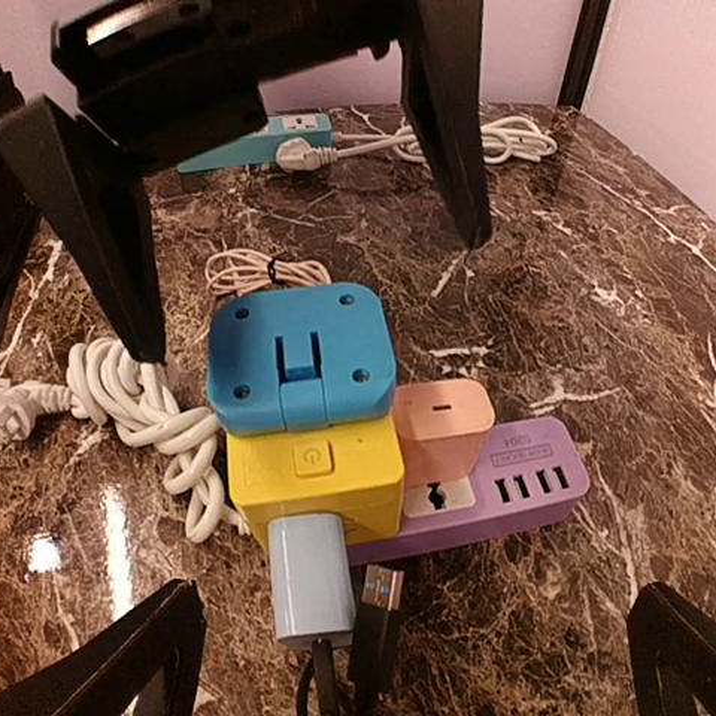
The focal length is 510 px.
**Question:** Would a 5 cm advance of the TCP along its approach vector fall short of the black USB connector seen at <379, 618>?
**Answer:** no

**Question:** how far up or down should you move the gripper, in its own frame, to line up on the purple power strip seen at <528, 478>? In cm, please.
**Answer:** down by 6.7 cm

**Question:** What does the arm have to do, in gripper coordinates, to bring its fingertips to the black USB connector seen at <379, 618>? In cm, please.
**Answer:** left by 1.2 cm, down by 4.5 cm, forward by 3.2 cm

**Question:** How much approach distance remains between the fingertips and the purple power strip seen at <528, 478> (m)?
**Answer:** ~0.128 m

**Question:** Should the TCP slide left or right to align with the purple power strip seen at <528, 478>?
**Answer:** right

